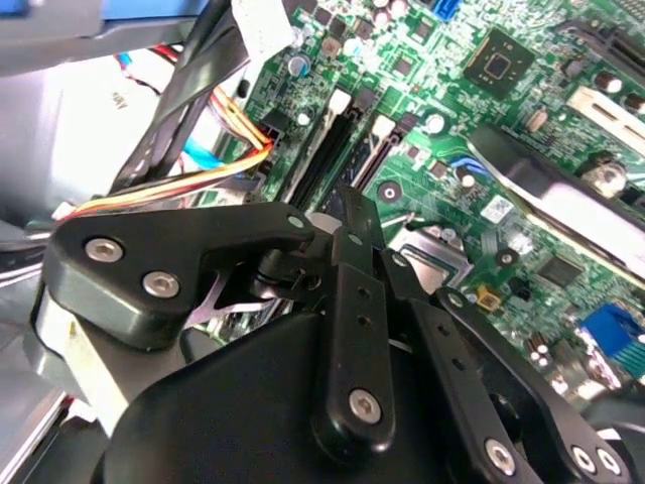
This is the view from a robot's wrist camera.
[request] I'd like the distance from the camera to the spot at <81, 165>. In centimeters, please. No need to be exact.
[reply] It's about 22 cm away.
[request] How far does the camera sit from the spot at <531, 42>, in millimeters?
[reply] Estimated at 161 mm.
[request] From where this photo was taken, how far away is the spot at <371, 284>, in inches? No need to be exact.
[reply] Maybe 4 in.
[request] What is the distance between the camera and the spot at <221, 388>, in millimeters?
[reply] It's 64 mm away.
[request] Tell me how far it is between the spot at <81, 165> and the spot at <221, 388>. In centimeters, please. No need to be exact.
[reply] Around 21 cm, point to point.
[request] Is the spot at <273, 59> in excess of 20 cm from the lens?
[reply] no
